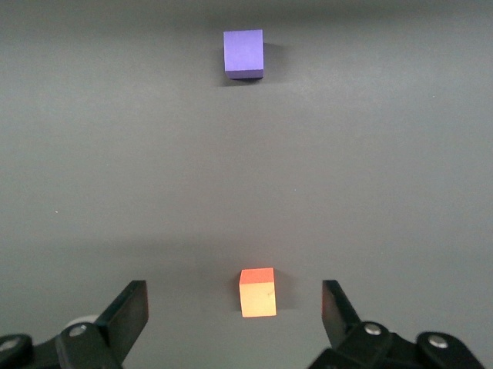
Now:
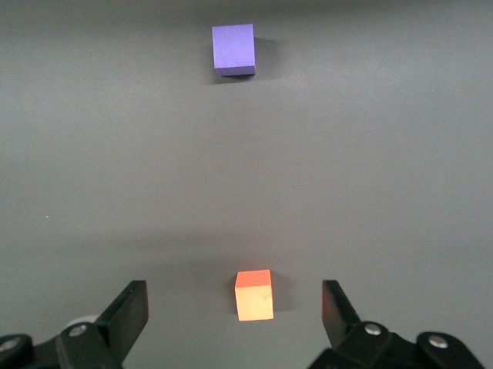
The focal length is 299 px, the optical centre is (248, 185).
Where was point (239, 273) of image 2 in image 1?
[243, 270]
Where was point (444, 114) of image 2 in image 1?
[444, 120]
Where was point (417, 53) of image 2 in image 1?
[418, 60]
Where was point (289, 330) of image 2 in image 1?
[291, 329]
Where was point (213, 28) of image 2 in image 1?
[225, 33]
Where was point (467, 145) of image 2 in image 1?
[467, 150]
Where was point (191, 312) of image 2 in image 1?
[195, 309]
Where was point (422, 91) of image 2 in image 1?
[423, 97]
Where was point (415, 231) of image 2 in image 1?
[415, 232]
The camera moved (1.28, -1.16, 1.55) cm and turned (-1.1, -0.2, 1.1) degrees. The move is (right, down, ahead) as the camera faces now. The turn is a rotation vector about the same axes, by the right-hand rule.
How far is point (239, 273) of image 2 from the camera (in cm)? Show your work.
Same point in image 1: (243, 270)
Lens distortion: small
With the camera's turn undone = (243, 270) rotated by (1.1, 0.2, -1.1) degrees = (246, 264)
Parallax in y = 264 - 273 = -9 px, too small to triangulate
Depth by eye ≈ 55.3 cm
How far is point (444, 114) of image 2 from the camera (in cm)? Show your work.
Same point in image 1: (444, 120)
Lens distortion: small
With the camera's turn undone = (444, 120) rotated by (1.1, 0.2, -1.1) degrees = (445, 110)
Parallax in y = 110 - 114 = -4 px, too small to triangulate
Depth by eye ≈ 49.5 cm
